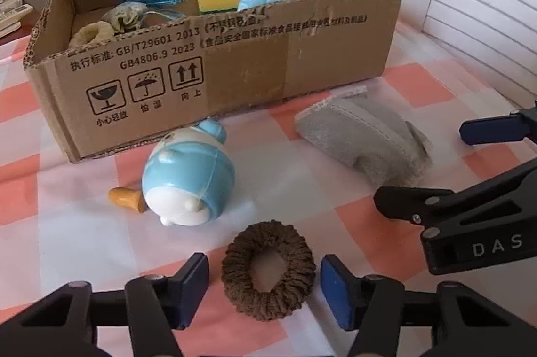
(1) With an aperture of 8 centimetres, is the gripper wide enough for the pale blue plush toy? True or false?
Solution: True
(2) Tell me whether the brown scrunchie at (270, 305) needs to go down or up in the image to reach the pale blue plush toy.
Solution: up
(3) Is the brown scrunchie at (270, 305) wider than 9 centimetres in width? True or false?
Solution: False
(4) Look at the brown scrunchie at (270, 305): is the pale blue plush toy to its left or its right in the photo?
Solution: left
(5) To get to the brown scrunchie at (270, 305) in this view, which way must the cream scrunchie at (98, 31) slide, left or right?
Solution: right
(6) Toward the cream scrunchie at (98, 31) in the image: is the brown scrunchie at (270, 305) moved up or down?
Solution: up
